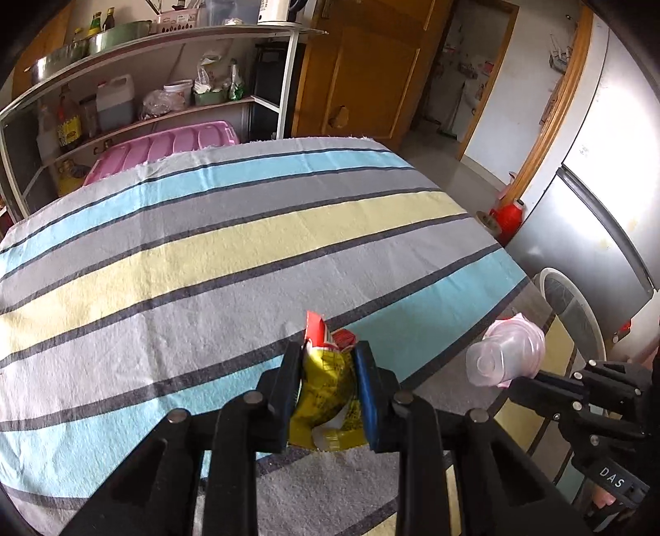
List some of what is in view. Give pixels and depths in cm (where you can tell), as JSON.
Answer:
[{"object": "shelf rack", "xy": [144, 91]}, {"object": "table", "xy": [248, 231], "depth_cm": 17.4}, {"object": "wooden door", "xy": [363, 70], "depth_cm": 83.4}]

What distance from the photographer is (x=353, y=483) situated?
0.297 feet

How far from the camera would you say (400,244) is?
0.196 meters

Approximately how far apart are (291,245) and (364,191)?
11.0 cm

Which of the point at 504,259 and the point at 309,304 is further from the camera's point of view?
the point at 504,259

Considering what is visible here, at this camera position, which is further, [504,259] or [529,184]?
[529,184]

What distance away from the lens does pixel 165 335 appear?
11.6 centimetres

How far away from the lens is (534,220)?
1.756 ft

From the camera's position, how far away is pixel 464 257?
20.5 cm

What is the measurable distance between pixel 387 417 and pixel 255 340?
0.080 metres

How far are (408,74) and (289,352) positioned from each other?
1.478 m

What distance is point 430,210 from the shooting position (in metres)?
0.242

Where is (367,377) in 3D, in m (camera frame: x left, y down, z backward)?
(-0.015, 0.035, -0.091)

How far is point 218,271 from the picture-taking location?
0.486 feet

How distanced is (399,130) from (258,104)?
2.733 feet

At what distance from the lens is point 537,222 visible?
0.528 m

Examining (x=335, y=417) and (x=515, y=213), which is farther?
(x=515, y=213)

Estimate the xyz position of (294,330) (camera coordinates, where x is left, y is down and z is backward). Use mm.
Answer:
(17, 25, -135)
